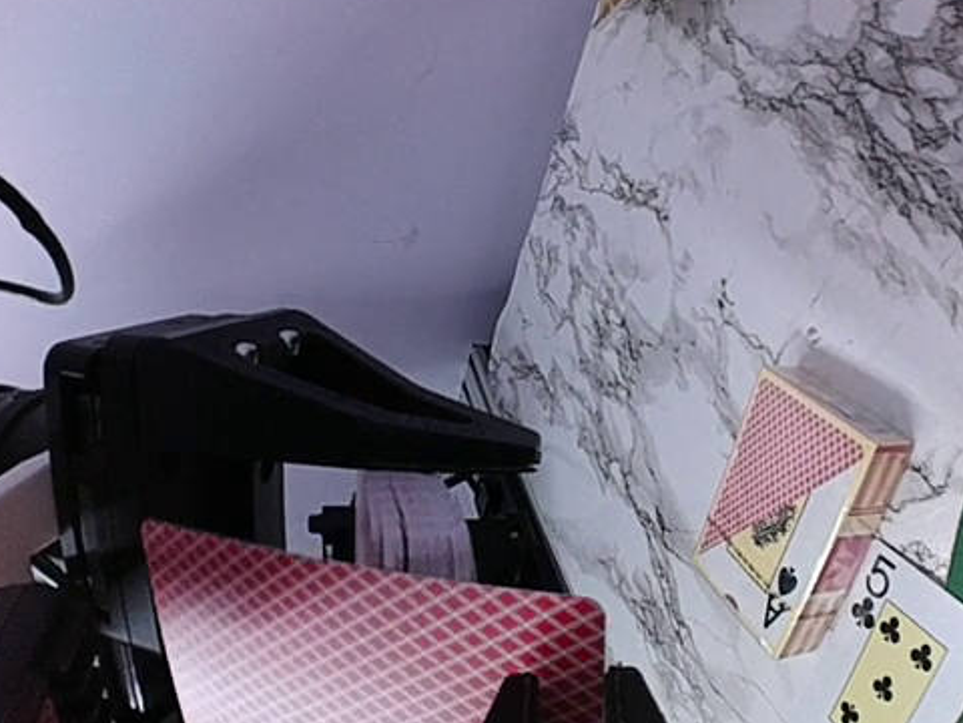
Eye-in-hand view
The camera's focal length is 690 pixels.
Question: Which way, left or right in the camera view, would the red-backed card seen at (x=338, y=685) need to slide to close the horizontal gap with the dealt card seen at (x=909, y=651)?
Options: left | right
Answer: right

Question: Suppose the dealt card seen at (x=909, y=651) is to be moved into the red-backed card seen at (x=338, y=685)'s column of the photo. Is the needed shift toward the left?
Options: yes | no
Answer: yes

